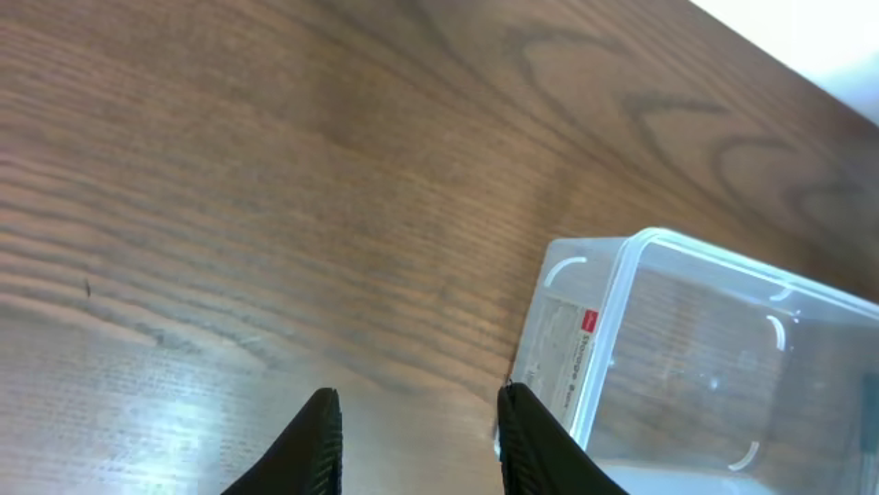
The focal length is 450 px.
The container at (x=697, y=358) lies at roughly 0.386 metres from the camera.
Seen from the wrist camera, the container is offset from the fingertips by 0.222 metres to the right.
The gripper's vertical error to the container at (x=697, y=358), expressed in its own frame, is 0.183 metres down.
